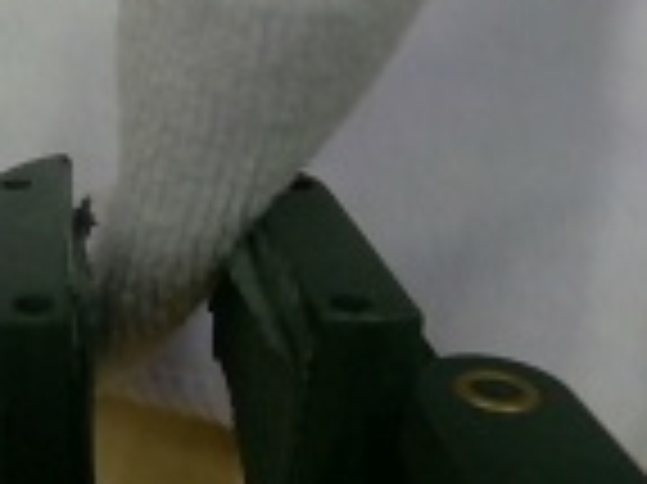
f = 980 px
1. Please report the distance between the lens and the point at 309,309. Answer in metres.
0.082 meters
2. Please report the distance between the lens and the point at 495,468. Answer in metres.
0.071 meters
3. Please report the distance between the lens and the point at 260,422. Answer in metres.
0.089 meters
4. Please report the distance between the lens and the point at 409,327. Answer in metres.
0.081 meters
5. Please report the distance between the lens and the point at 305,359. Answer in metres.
0.081 meters
